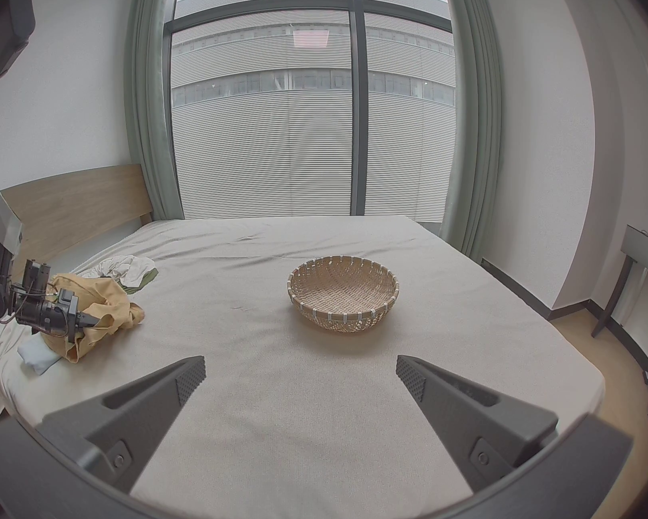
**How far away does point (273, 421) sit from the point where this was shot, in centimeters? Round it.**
27 centimeters from the camera.

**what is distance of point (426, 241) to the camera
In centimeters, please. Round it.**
It's roughly 101 centimeters from the lens.

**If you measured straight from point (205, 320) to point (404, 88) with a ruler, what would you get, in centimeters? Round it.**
170 centimeters or so.

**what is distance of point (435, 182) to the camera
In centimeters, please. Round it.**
I'd estimate 141 centimeters.

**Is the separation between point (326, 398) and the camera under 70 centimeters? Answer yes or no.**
Yes.

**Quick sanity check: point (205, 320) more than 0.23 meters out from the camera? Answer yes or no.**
Yes.

